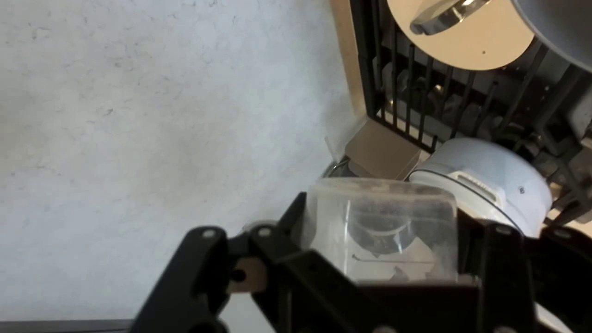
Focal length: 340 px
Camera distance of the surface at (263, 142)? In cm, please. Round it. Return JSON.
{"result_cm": 76}
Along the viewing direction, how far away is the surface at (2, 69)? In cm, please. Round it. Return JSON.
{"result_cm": 36}
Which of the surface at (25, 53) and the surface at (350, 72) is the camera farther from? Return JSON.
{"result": "surface at (350, 72)"}
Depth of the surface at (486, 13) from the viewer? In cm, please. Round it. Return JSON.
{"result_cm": 41}
